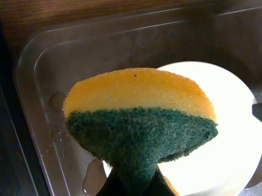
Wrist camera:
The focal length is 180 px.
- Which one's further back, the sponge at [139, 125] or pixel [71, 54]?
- pixel [71, 54]
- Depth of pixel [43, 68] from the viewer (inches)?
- about 7.5 in
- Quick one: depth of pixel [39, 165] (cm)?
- about 20.2 cm
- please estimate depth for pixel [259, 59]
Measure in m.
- about 0.208 m
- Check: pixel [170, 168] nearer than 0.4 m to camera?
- yes
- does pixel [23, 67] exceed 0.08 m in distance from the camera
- yes
